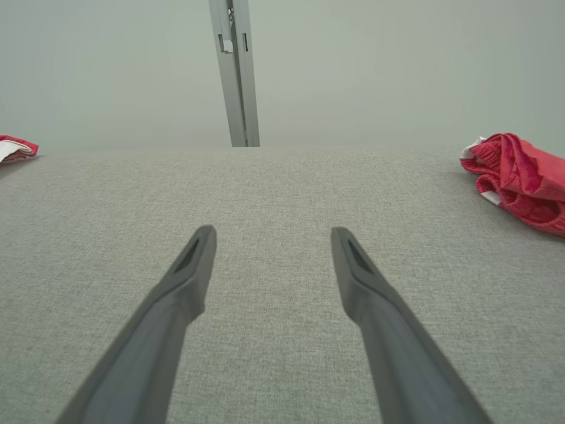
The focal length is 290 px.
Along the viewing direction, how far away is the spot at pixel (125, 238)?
Its depth is about 0.262 meters.
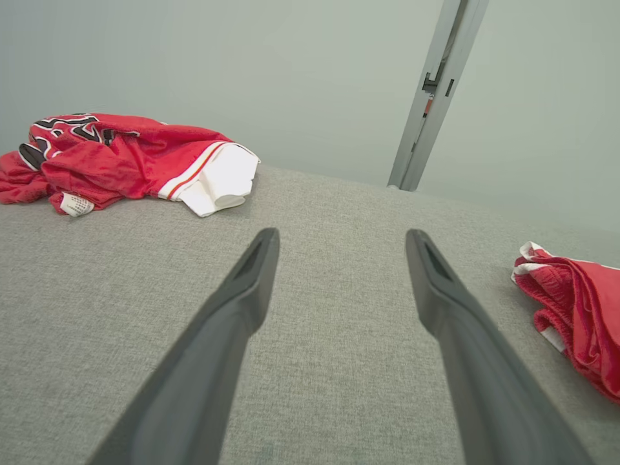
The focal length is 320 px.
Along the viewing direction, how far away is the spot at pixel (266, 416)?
Its depth is about 0.179 meters.
